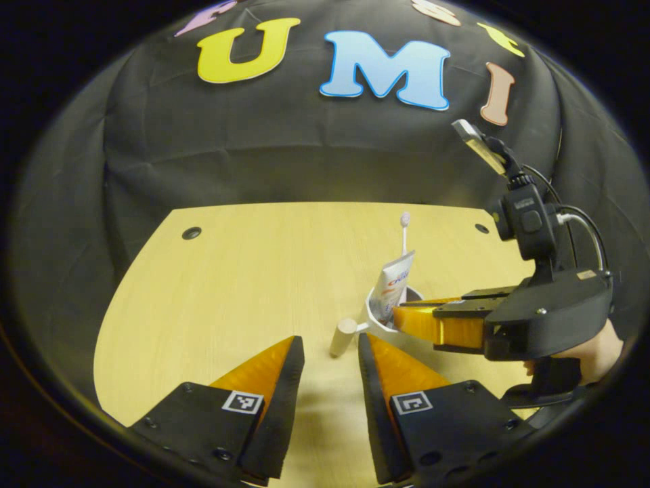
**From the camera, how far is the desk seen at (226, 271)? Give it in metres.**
0.440 m

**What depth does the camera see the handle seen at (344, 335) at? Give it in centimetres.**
25.2 cm

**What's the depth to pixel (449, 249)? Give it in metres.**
0.516 m

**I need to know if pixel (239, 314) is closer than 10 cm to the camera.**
no

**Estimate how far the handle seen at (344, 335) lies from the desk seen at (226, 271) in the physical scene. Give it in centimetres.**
31.3 cm

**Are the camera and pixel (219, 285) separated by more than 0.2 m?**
yes

